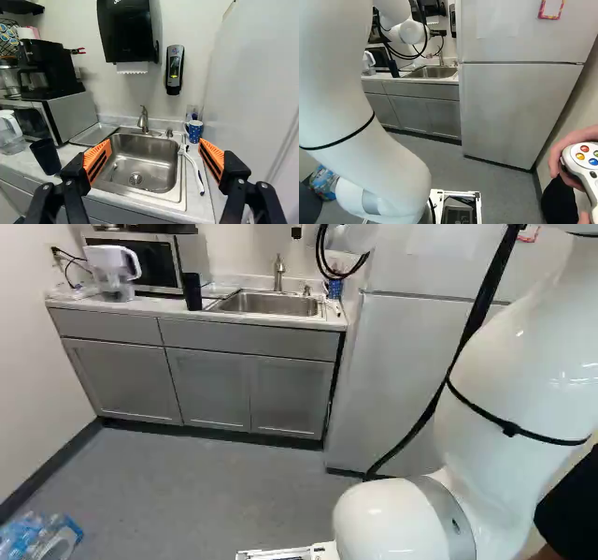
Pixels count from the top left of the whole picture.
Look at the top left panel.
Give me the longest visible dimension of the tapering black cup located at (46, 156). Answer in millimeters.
189 mm

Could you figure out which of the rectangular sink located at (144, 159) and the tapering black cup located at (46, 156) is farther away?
the rectangular sink

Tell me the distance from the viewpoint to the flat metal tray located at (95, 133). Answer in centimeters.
90.8 cm

